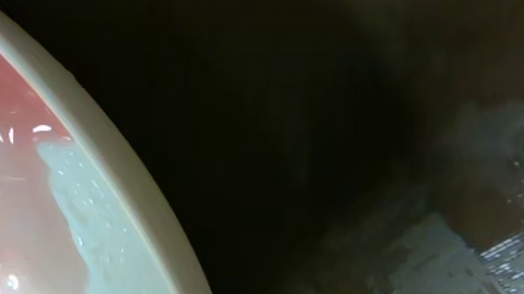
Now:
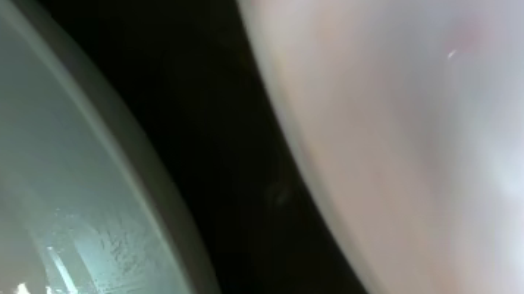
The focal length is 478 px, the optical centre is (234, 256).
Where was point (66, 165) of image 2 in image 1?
out of view
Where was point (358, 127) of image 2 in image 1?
out of view
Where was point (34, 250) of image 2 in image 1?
out of view
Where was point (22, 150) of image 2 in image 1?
out of view
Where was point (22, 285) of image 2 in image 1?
out of view
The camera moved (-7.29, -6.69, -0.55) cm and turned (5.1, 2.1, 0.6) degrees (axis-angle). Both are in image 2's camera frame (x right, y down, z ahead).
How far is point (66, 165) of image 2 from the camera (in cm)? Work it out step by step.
In image 1: out of view, so can't triangulate
Depth: about 9.1 cm
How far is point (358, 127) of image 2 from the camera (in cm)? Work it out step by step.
In image 1: out of view, so can't triangulate
Depth: about 7.1 cm
